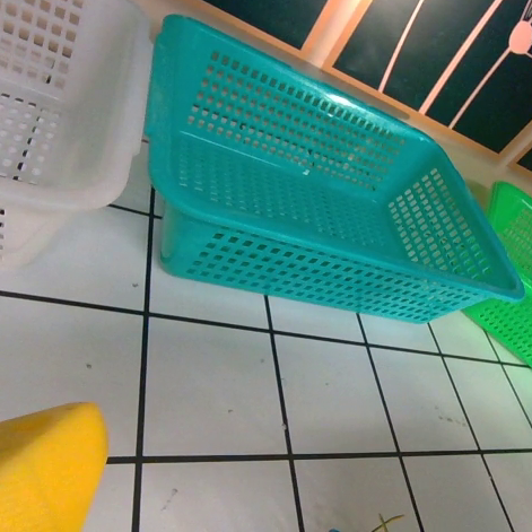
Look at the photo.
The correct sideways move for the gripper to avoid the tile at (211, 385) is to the right.
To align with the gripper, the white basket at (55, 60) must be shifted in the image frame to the right.
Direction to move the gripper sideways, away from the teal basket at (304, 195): right.
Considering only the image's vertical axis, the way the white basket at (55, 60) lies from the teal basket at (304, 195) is up.
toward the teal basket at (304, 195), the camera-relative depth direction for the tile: farther
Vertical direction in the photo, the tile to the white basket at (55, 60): up.
